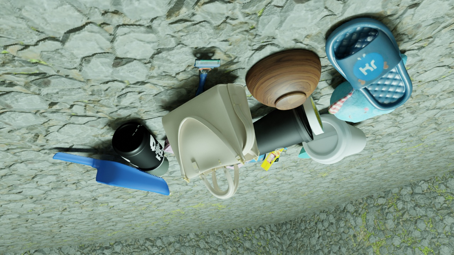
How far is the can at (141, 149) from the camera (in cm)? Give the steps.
Opposite edges: (117, 127), (159, 166)
Real span across the line of sight ≈ 13.1 cm
Span in the image = √((159 − 117)² + (166 − 127)²) = 57 px
Focal length ≈ 330 px
Distance = focal length × real span ÷ span in the image = 330 × 13.1 ÷ 57 = 75.8 cm
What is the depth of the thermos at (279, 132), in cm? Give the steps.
Opposite edges: (255, 138), (308, 119)
Real span across the line of sight ≈ 13.1 cm
Span in the image = √((308 − 255)² + (138 − 119)²) = 56 px
Distance = focal length × real span ÷ span in the image = 330 × 13.1 ÷ 56 = 77.2 cm
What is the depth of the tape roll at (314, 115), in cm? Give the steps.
Opposite edges: (307, 98), (319, 134)
Real span across the line of sight ≈ 8.6 cm
Span in the image = √((319 − 307)² + (134 − 98)²) = 38 px
Distance = focal length × real span ÷ span in the image = 330 × 8.6 ÷ 38 = 74.7 cm
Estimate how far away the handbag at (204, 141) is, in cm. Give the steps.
Opposite edges: (195, 96), (233, 194)
Real span across the line of sight ≈ 20.5 cm
Span in the image = √((233 − 195)² + (194 − 96)²) = 105 px
Distance = focal length × real span ÷ span in the image = 330 × 20.5 ÷ 105 = 64.4 cm
